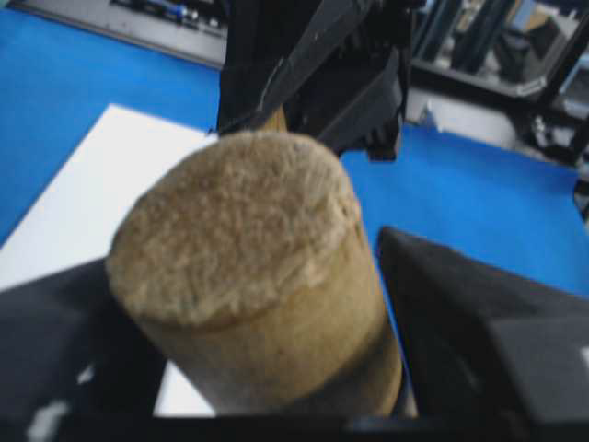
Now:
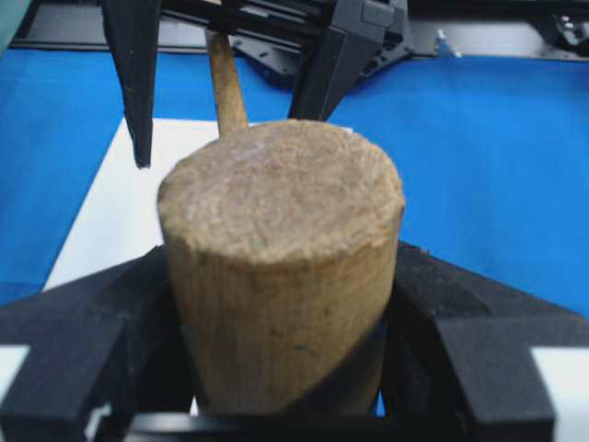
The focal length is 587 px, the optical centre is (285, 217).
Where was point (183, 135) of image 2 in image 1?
[167, 139]
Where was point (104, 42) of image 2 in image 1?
[103, 27]
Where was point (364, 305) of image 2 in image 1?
moved
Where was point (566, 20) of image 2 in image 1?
[539, 123]
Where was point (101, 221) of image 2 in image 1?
[69, 205]
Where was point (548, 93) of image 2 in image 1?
[514, 185]
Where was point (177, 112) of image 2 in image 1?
[165, 115]
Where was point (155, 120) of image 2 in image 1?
[141, 117]
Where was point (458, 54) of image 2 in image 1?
[440, 128]
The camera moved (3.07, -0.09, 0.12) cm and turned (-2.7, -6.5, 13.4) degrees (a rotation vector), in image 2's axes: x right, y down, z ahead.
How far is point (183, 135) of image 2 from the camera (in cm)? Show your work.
Same point in image 1: (167, 139)
Lens distortion: small
Without the rotation = (167, 139) rotated by (2.7, 6.5, -13.4) degrees = (216, 134)
Parallax in x = 216 - 183 = 33 px
Pixels from centre = 216 - 285 = -69 px
Depth = (focal length * move right - pixels from centre * move ahead) / parallax = (587 * 3.07 - (-69) * 0.12) / 33 = (1802.09 - (-8.28)) / 33 = 1810.37 / 33 = 54.9 cm
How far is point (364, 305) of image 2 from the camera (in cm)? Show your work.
Same point in image 1: it moved, so can't triangulate
Depth ~ 8.8 cm
